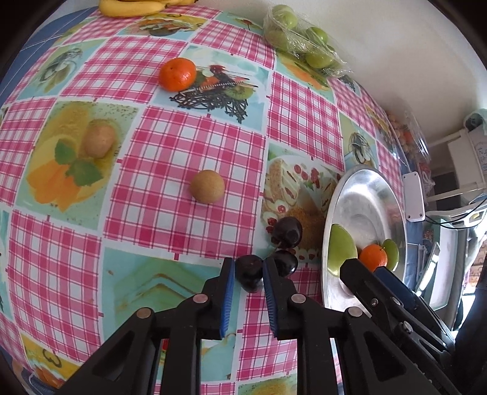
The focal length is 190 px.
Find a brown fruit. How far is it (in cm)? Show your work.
Location: (207, 188)
Edges: (194, 198), (221, 176)
Size in pixels = √((221 − 194)² + (198 − 176)²) = 35 px
Physical size ≈ 2.5 cm
Depth = focal length × physical size / size in pixels = 190 × 2.5 / 35 = 13.6 cm
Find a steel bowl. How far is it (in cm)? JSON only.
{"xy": [364, 204], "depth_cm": 23.5}
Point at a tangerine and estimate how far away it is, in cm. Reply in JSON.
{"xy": [178, 73], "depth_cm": 12.4}
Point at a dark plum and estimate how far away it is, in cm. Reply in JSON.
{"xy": [247, 265], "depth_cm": 13.0}
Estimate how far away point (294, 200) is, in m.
0.183
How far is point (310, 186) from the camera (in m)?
0.195
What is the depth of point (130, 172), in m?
0.126
